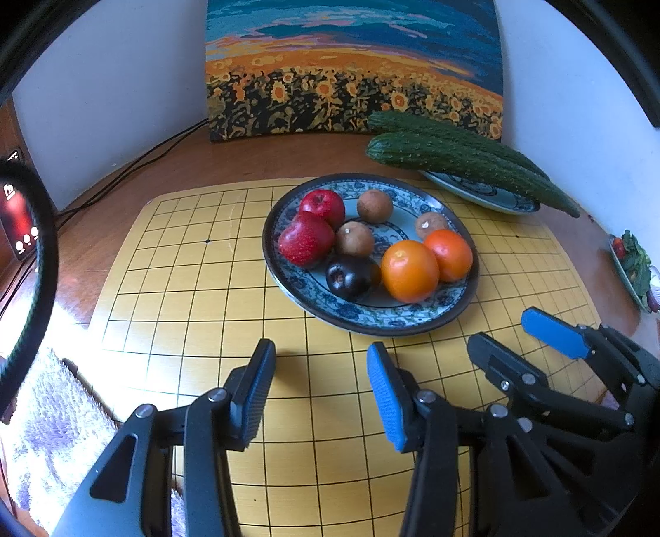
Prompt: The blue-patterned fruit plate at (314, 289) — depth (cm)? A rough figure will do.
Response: 14 cm

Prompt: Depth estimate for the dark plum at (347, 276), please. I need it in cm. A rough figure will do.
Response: 12 cm

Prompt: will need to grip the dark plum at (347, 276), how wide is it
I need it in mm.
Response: 28 mm

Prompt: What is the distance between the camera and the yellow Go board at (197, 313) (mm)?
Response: 140 mm

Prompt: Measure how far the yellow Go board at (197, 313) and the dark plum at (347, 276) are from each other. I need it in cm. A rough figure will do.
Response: 9 cm

